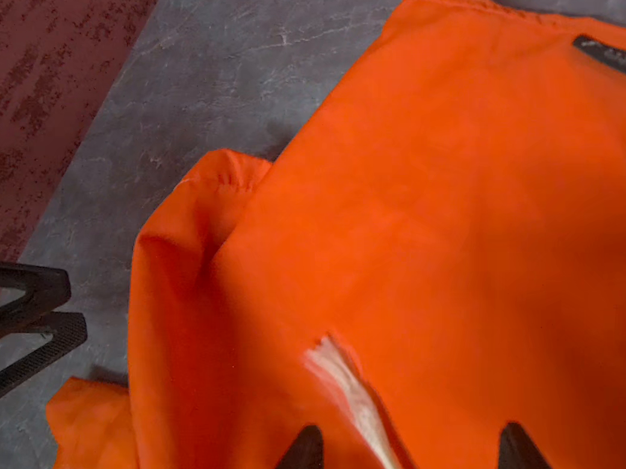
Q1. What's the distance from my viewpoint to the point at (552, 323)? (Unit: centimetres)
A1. About 13.7 centimetres.

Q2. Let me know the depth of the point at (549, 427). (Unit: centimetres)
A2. About 12.9 centimetres.

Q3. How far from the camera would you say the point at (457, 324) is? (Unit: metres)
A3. About 0.159 metres.

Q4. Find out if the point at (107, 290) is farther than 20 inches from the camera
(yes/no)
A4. No.

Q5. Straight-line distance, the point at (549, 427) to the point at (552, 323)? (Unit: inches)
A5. About 1.3 inches.

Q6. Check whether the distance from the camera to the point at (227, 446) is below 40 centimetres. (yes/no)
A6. Yes.

